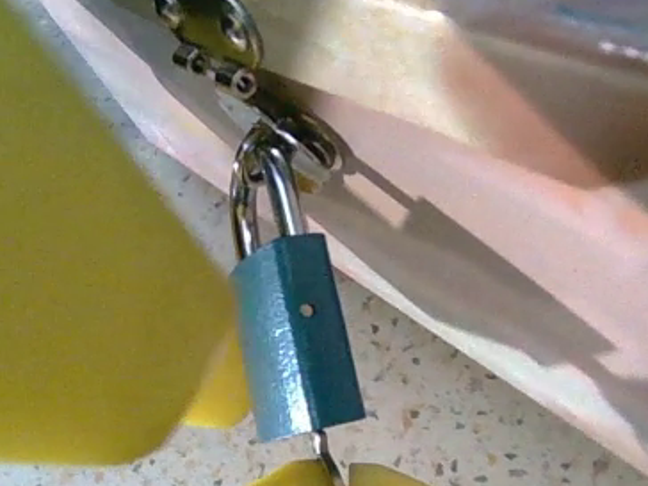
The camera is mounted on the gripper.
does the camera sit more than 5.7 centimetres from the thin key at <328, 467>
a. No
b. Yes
b
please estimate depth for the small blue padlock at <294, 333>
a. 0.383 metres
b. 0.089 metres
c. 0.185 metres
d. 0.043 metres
b
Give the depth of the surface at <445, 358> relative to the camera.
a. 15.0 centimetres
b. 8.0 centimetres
a
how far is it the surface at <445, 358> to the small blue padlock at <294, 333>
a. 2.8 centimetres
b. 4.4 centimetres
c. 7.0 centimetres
c
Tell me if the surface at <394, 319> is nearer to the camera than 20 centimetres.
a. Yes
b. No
a
